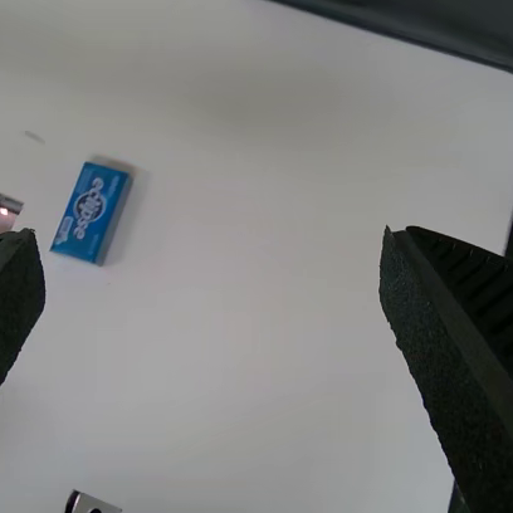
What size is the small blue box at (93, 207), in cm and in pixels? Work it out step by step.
Physical size ≈ 7.3 cm
Edge pixels: (76, 256), (107, 169)
Size in pixels = sqrt((107 - 76)^2 + (256 - 169)^2) = 92 px
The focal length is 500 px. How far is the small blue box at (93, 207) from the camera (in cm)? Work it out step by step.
Depth = focal length * physical size / size in pixels = 500 * 7.3 / 92 = 39.7 cm
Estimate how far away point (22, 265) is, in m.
0.104
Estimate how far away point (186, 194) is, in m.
0.410
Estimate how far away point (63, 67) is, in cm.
44.1
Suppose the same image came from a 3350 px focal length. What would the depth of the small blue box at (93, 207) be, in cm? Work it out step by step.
Depth = focal length * physical size / size in pixels = 3350 * 7.3 / 92 = 265.8 cm
